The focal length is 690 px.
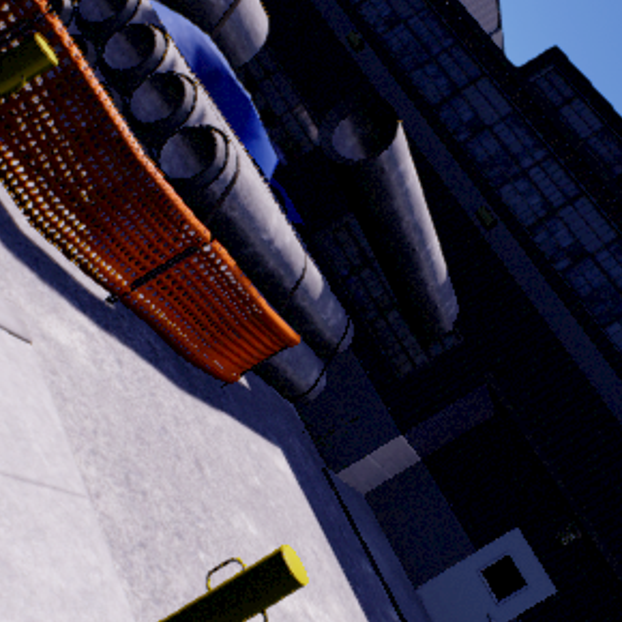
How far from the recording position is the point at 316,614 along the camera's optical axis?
7.28m

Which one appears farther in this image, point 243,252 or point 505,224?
point 505,224

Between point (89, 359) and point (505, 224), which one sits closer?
point (89, 359)

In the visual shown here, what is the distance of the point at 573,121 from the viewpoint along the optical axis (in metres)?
18.2

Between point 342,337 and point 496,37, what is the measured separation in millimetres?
27344

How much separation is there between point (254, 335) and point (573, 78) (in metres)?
14.1

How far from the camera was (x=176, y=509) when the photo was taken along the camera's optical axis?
5848mm

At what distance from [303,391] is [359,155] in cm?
478

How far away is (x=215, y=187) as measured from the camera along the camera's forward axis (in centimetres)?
929

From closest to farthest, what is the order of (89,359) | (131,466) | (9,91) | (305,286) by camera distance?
(9,91) < (131,466) < (89,359) < (305,286)

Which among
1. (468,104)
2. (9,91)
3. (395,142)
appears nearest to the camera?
(9,91)

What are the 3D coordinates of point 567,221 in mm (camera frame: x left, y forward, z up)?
(-5247, 13720, 1777)

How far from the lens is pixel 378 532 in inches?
530

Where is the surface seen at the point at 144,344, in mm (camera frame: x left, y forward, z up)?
(1737, 7856, -419)

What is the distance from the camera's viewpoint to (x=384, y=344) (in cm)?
1392

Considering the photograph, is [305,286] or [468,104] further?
[468,104]

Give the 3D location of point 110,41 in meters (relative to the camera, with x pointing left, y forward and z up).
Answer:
(2.65, 10.82, 3.62)

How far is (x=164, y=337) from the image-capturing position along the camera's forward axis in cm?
825

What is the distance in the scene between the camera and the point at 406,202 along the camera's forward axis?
9964 millimetres

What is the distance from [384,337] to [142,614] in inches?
396

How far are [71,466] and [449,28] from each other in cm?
1516

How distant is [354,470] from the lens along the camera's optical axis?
13.2m

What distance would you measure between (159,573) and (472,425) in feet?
34.3
